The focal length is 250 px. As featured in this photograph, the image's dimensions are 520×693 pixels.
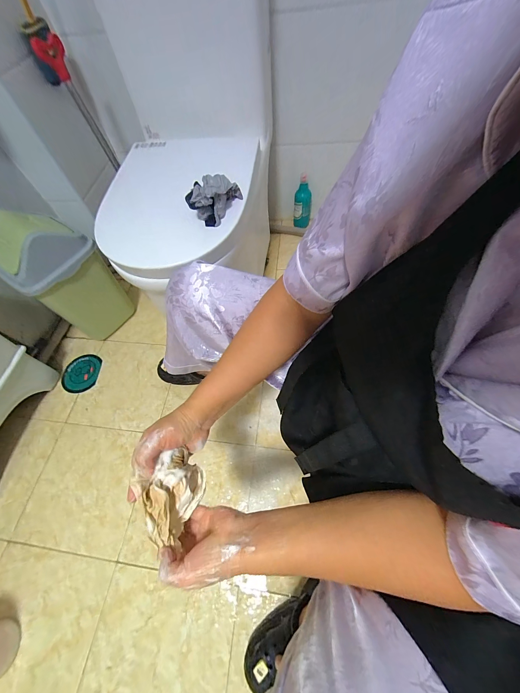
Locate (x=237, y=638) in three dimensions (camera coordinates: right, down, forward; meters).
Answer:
(-0.055, 0.660, 0.564)

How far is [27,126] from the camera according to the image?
2.301ft

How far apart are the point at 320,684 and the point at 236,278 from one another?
43.2 centimetres

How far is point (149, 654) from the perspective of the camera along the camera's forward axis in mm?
540

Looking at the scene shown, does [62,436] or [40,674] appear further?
[62,436]

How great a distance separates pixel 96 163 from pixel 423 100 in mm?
1077

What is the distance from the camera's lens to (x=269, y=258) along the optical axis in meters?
1.129

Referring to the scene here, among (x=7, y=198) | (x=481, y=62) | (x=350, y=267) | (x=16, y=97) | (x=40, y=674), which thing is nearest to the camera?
(x=481, y=62)

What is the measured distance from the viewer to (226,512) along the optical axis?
0.317 meters

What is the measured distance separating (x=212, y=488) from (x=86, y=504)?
351 mm

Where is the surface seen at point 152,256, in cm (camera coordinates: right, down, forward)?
(-43.8, -35.9, 101.6)

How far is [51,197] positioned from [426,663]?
51.41 inches

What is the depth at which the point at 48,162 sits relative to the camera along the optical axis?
787 mm

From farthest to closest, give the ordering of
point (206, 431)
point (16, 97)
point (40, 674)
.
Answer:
point (16, 97) > point (40, 674) > point (206, 431)

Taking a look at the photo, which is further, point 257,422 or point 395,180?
point 257,422

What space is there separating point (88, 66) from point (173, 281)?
917 mm

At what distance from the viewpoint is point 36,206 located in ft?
2.732

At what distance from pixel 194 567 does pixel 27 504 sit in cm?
74.4

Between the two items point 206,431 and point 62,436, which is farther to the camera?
point 62,436

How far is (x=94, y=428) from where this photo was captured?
796 millimetres

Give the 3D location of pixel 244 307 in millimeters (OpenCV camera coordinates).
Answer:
(-26, -59, 385)

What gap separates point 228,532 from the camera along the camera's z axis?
292mm

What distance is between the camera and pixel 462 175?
157 mm
